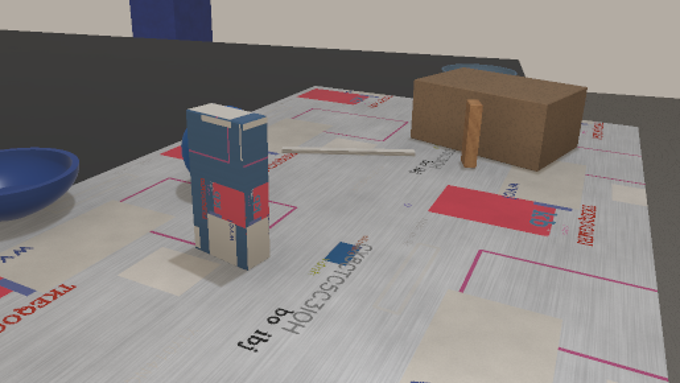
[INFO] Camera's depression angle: 23°
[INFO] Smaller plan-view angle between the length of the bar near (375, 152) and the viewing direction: 90°
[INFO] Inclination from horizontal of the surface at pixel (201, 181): 90°
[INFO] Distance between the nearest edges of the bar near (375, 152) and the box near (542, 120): 36 millimetres
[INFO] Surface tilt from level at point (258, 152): 90°
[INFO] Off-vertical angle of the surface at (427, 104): 0°
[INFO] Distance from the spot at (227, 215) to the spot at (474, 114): 246 millimetres
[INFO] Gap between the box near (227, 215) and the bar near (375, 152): 166 millimetres
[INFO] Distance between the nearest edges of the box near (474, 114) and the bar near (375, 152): 41 millimetres
